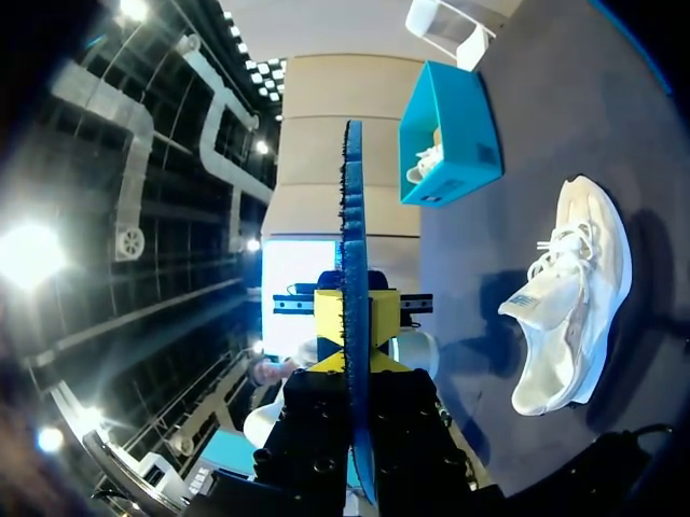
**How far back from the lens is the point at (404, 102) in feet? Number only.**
6.7

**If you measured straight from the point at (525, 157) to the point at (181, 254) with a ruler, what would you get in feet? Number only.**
16.8

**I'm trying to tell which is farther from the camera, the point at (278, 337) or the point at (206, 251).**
point at (206, 251)

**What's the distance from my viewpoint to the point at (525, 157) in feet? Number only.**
1.0

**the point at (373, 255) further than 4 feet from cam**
yes

